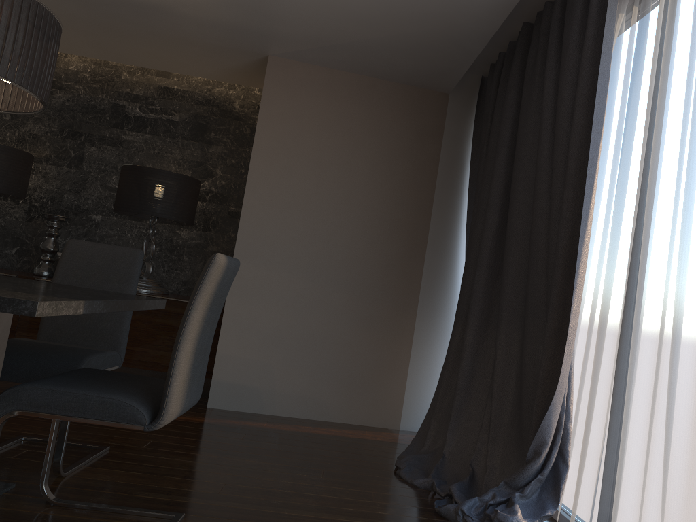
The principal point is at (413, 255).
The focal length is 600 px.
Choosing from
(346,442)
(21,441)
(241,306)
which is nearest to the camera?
(21,441)

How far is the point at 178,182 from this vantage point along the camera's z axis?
4559 millimetres

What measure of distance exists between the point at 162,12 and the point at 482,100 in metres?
2.27

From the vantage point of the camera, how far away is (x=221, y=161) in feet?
16.8

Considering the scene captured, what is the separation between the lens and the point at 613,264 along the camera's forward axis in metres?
2.54

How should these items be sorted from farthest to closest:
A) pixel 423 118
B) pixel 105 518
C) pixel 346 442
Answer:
pixel 423 118, pixel 346 442, pixel 105 518

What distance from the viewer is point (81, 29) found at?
4.32 m

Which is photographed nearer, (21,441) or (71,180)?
(21,441)

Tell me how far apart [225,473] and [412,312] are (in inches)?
75.0

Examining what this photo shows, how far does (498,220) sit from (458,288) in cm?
104

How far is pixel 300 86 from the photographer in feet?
14.1

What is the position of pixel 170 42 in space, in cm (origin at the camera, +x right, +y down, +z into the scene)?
(-175, -153, 431)

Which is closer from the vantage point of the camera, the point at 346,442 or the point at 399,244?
the point at 346,442

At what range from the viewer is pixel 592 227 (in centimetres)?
277

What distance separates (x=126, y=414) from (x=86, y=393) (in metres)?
0.13

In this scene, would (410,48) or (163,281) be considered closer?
(410,48)

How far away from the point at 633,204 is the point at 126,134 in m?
4.30

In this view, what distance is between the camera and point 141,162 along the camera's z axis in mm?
5067

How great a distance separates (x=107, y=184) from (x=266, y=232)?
1.80 meters

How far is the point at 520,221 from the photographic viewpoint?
3.27m

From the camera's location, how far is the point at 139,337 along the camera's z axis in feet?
14.1

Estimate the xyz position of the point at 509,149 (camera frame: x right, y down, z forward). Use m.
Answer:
(0.57, -0.62, 3.55)

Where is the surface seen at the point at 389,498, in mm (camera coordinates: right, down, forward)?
(-115, 1120, 2750)
